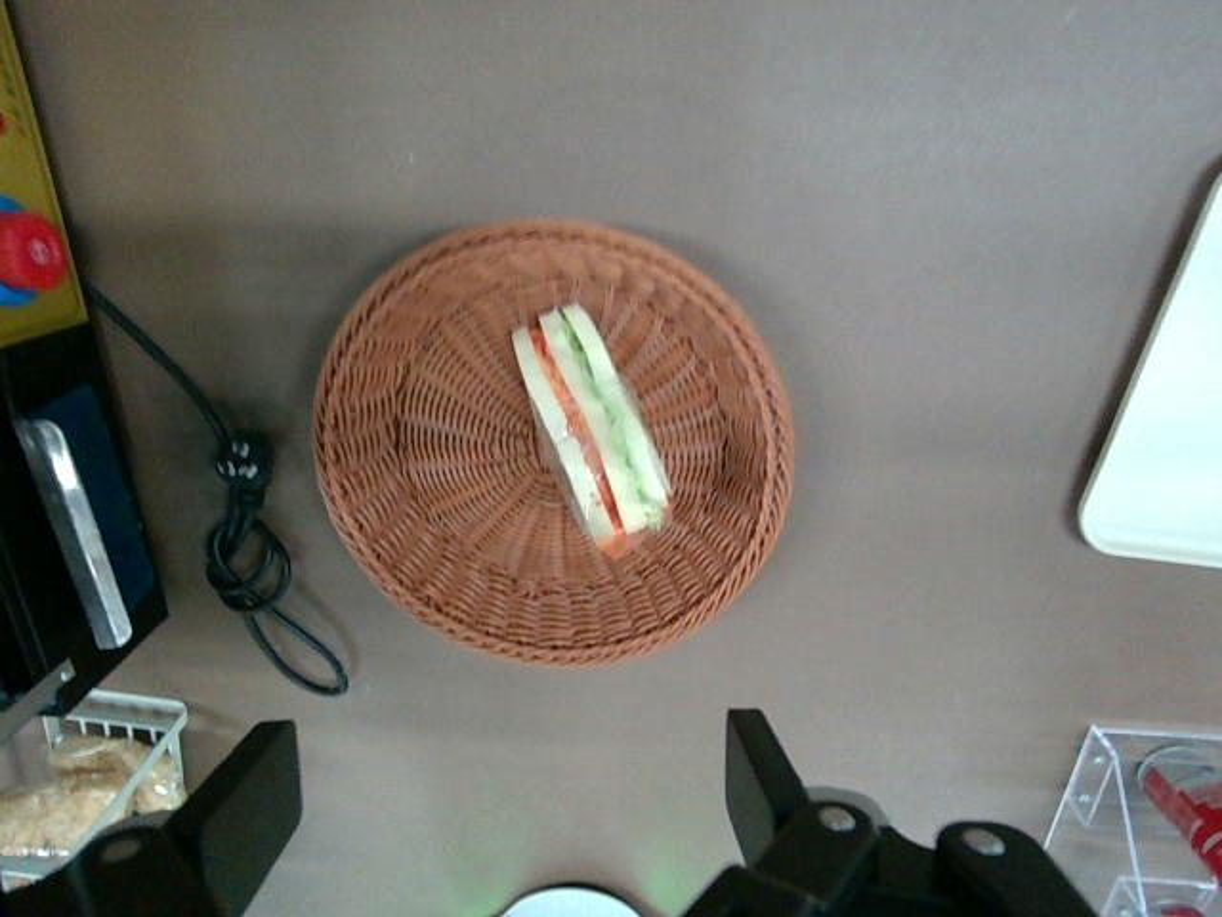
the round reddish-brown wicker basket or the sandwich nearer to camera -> Closer: the sandwich
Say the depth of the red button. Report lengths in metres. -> The camera is 0.405 m from the red button.
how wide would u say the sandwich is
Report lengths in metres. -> It's about 0.051 m across.
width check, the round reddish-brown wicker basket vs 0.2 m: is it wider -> Yep
